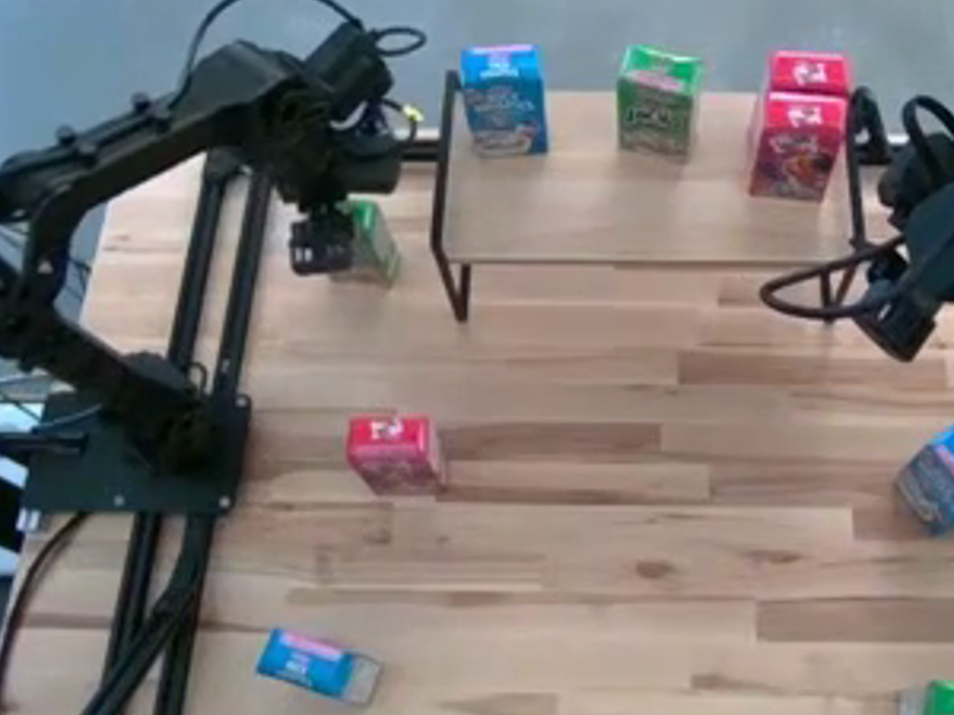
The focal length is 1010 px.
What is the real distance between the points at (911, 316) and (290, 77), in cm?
50.3
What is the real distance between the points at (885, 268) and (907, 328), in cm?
4.6
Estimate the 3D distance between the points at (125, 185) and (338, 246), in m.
0.233
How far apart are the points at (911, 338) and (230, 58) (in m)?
0.555
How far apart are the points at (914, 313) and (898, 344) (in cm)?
2.3
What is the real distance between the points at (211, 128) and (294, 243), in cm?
18.5
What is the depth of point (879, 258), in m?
0.671
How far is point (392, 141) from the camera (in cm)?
95.9
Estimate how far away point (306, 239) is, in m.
0.940
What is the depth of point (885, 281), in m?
0.649
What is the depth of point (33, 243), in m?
0.675
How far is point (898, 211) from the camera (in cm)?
61.0
